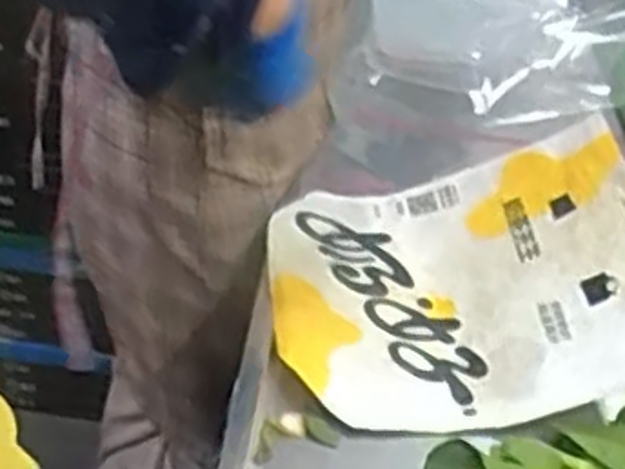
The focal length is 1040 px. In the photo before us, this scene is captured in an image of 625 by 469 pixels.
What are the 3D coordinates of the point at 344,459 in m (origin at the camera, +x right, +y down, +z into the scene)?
(0.022, 0.157, 0.731)

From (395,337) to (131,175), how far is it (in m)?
0.257

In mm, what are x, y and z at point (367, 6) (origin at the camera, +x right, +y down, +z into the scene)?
(64, -264, 1220)

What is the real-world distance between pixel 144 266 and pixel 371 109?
28.8cm

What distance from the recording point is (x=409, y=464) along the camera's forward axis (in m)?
0.723

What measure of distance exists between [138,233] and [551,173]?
0.358 meters

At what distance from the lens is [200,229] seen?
890mm

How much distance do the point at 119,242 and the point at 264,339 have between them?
0.725ft

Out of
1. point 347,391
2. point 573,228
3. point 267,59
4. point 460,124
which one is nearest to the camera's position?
point 267,59

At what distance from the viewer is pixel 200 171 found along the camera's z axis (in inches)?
33.50

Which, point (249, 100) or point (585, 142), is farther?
point (585, 142)

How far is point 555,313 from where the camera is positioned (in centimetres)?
80.4

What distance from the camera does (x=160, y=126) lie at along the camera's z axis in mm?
840

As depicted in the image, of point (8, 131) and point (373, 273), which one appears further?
point (8, 131)

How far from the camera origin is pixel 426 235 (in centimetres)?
89.8

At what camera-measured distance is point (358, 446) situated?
28.97 inches

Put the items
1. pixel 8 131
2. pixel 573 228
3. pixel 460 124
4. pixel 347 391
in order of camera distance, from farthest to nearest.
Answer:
1. pixel 8 131
2. pixel 460 124
3. pixel 573 228
4. pixel 347 391

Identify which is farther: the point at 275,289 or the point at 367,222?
the point at 367,222

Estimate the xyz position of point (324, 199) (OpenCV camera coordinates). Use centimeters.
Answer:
(1.0, -3.2, 93.2)

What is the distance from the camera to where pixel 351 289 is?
84.7cm

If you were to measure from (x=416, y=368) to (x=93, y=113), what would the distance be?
0.333 meters

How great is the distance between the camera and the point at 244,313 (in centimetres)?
92.9

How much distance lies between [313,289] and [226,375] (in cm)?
15.9
